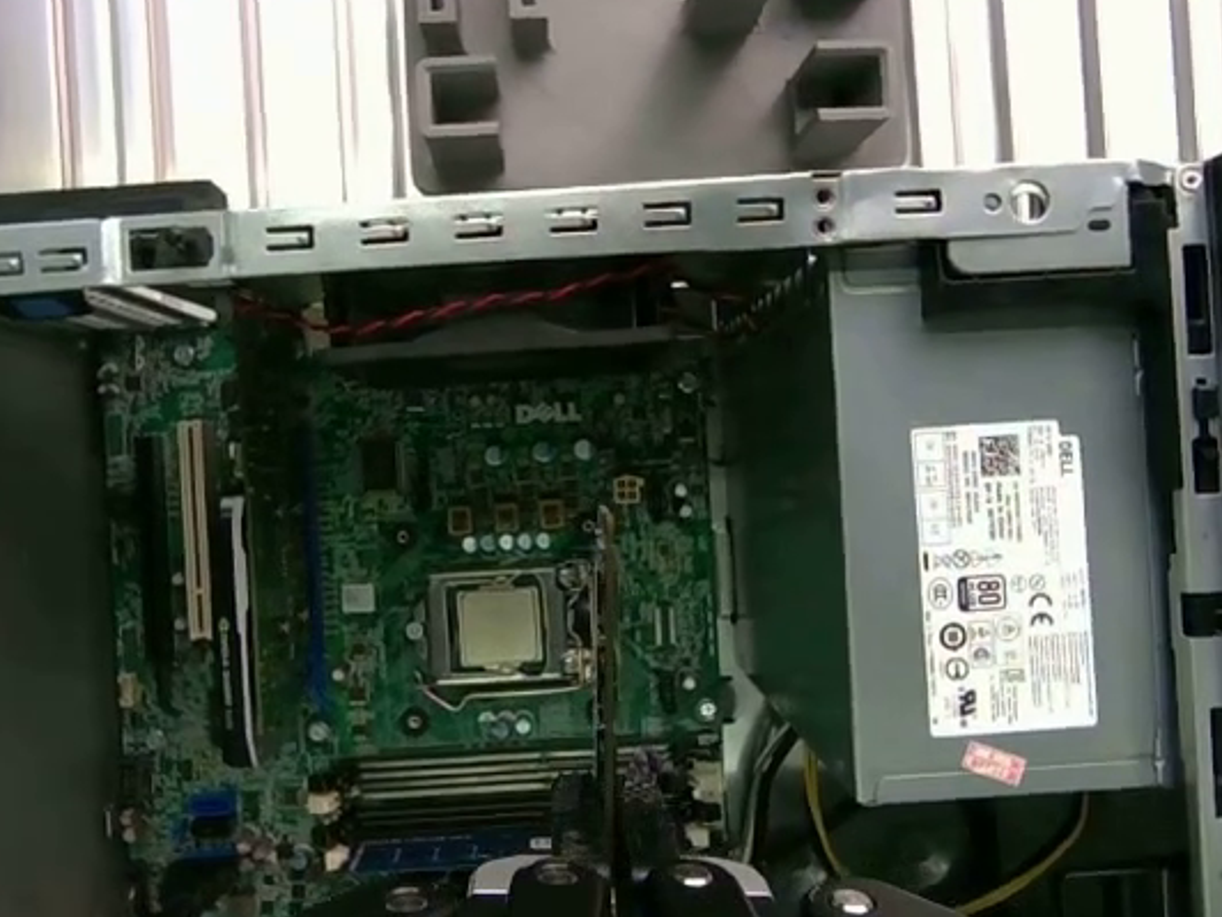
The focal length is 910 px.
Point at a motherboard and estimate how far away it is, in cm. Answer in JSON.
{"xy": [354, 559], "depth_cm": 36.9}
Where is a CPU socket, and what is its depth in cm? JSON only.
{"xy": [497, 621], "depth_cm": 36.3}
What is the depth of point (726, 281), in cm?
28.1
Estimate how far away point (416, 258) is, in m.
0.212
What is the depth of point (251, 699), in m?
0.297
